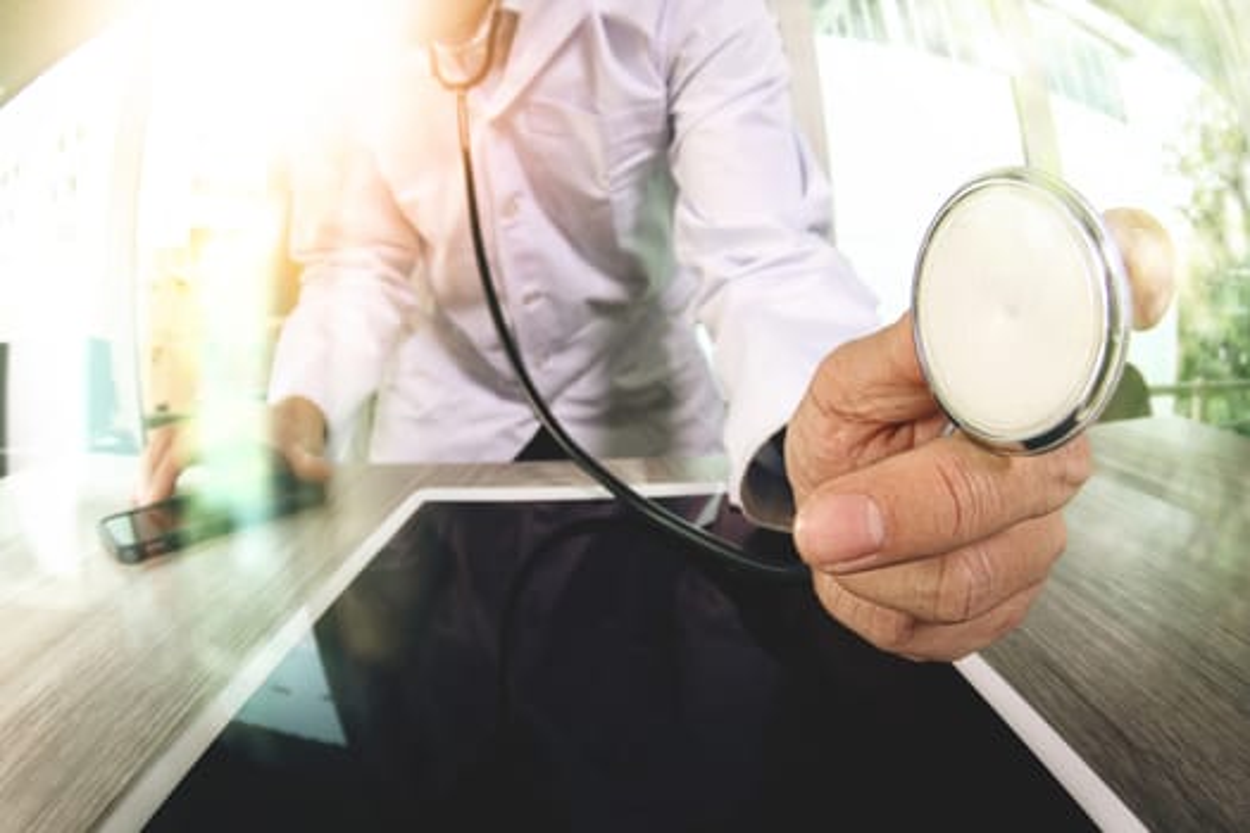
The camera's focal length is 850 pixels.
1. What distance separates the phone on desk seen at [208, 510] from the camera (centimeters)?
About 50 cm.
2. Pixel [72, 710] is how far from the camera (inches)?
About 12 in.
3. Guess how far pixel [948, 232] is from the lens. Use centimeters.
About 21 cm.
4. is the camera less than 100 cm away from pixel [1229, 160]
Yes.
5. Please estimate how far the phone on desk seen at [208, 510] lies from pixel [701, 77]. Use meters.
About 0.53 m.
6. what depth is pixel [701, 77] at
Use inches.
About 29 in.
